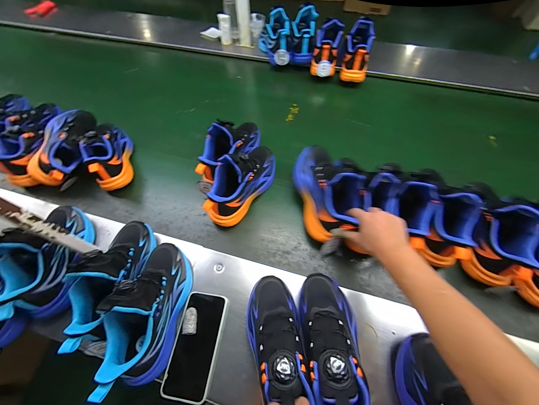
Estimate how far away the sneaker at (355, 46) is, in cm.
77.1
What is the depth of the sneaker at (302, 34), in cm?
81.8
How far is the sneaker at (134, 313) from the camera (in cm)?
38.9
